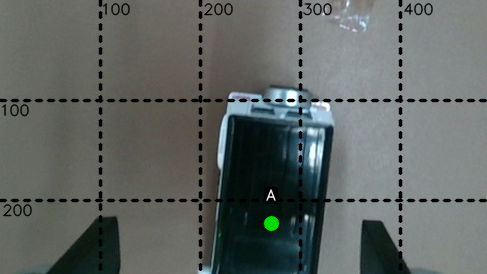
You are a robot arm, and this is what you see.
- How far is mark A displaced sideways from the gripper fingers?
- Right: 0.4 in.
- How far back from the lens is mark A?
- 6.7 in.
